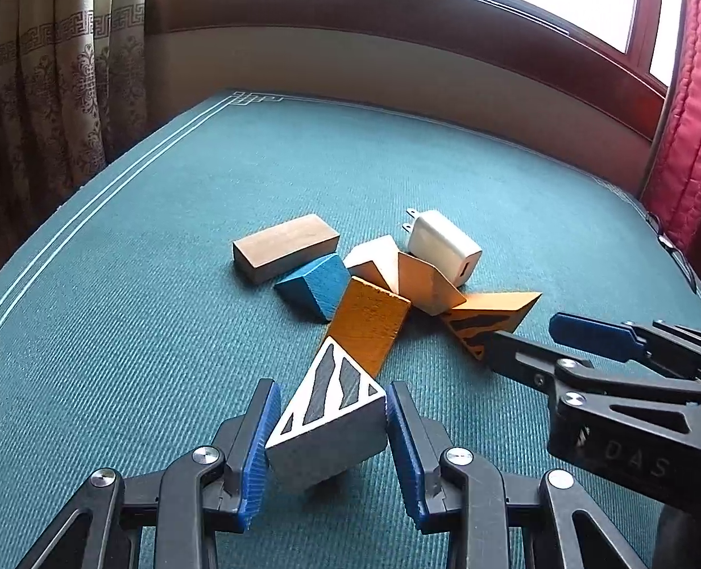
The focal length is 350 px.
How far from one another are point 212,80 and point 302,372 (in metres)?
0.62

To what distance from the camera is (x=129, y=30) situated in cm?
42.8

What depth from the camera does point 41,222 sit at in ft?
2.07

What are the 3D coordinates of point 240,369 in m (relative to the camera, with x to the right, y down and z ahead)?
(-0.050, 0.039, 0.150)

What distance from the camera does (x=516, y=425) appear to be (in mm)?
150

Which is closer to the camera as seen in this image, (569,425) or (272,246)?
(569,425)

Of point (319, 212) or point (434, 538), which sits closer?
point (434, 538)

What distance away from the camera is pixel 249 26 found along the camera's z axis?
478 mm

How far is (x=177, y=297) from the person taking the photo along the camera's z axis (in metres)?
0.17

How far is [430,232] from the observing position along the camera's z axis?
0.689 feet

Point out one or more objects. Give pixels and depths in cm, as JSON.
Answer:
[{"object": "orange slab", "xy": [368, 325], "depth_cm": 15.8}, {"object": "brown bar", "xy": [285, 249], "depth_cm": 19.4}, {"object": "white charger plug", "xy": [443, 246], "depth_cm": 20.4}, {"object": "worktop", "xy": [113, 266], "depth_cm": 18.2}, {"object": "blue block", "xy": [314, 285], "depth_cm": 17.5}, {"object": "orange striped wedge", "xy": [492, 319], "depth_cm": 16.1}]

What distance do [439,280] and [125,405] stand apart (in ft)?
0.53

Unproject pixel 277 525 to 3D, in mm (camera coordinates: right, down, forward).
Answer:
(-26, 88, 104)

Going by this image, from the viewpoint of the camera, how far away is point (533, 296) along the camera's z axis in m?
0.16

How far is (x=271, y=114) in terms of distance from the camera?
41.5cm

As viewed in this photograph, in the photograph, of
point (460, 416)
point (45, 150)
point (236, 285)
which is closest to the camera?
point (460, 416)

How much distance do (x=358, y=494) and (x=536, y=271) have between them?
0.21 meters

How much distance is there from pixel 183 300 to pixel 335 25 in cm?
54.5
